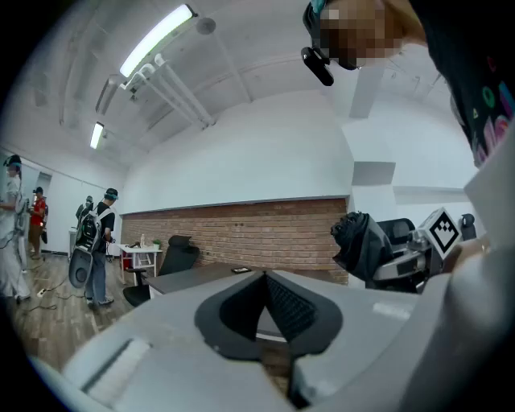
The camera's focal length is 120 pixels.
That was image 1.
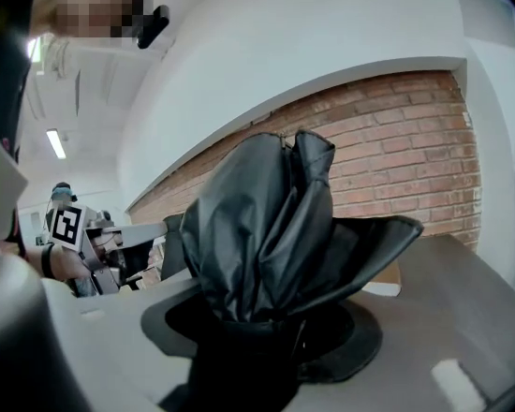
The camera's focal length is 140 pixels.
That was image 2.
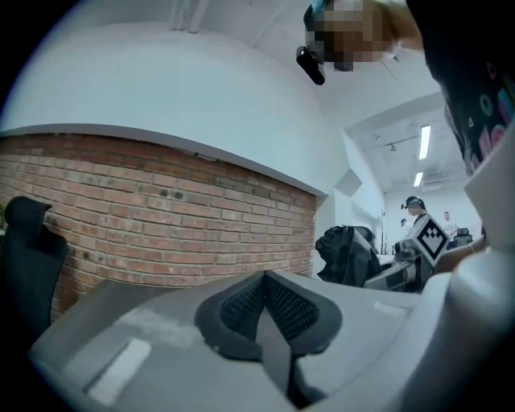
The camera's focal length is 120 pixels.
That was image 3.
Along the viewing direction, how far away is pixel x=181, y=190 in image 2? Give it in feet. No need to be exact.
~4ft.

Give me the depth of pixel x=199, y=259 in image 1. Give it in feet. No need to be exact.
~4ft.

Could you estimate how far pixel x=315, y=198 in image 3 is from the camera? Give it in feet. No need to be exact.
~4ft.

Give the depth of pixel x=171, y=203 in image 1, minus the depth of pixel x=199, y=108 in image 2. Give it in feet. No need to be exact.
3ft.

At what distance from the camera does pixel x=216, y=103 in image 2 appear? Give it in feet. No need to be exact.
~2ft.

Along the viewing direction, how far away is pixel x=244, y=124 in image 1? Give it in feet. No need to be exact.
~5ft.

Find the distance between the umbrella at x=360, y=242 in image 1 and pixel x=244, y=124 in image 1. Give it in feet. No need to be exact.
~6ft.

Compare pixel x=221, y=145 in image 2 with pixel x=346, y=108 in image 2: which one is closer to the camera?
Pixel x=346, y=108 in image 2.

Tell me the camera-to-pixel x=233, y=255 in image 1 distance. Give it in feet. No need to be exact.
~4ft.

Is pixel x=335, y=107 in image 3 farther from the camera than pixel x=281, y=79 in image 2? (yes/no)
Yes.

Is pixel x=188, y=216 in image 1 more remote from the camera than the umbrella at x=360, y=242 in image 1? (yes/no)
Yes.

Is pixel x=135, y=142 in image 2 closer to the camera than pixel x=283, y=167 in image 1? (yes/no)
No.

